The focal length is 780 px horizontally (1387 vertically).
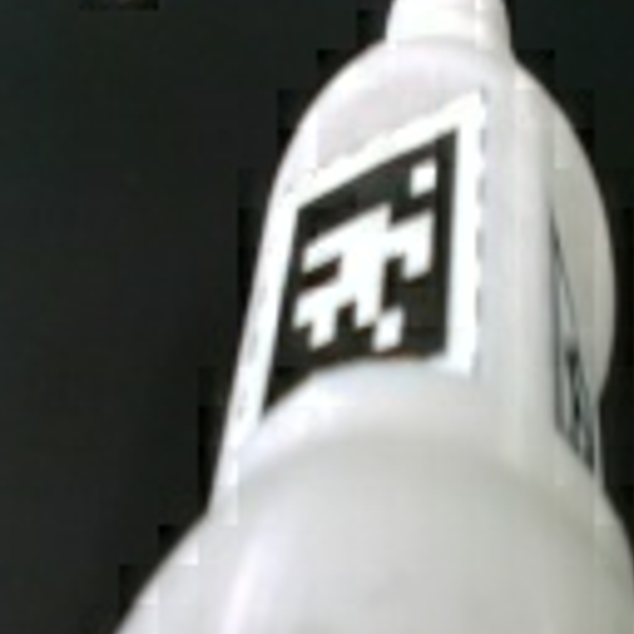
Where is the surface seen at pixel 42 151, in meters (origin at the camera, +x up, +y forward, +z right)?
(0.016, 0.138, -0.047)

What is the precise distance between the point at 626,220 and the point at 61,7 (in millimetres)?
107

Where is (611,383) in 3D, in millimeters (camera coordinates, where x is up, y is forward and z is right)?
(-6, 130, 50)

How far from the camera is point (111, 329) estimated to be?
126mm

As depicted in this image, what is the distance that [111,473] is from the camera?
11.7 cm

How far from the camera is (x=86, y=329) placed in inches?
4.95

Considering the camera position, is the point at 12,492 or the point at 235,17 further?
the point at 235,17

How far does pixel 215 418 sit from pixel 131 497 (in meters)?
0.014

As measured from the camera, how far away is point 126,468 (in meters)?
0.117

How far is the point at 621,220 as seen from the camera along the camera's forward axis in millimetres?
143

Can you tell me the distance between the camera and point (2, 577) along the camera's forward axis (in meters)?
0.110

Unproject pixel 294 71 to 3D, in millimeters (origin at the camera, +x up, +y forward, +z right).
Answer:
(26, 150, -4)

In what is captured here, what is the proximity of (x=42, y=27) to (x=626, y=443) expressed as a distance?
0.365 feet

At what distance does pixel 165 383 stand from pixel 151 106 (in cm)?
3.4

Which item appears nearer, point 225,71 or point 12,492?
point 12,492

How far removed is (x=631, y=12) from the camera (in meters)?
0.164

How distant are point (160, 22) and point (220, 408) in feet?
0.166

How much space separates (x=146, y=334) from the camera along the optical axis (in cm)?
12.6

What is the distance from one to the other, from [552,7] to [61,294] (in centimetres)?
10.2

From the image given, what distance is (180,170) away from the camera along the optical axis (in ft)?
0.456
